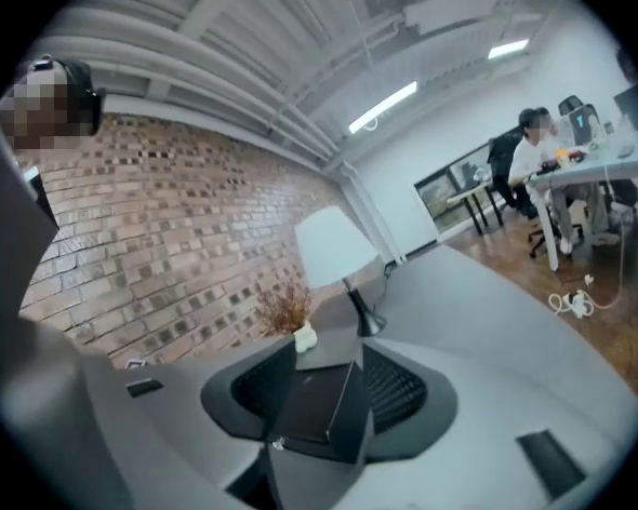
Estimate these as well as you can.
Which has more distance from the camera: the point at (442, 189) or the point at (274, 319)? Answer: The point at (442, 189).
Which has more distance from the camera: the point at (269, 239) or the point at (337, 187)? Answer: The point at (337, 187).
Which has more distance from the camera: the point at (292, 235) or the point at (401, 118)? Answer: The point at (401, 118).
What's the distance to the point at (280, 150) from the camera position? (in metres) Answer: 1.94 m.
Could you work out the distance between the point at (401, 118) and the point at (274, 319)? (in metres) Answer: 3.49 m.
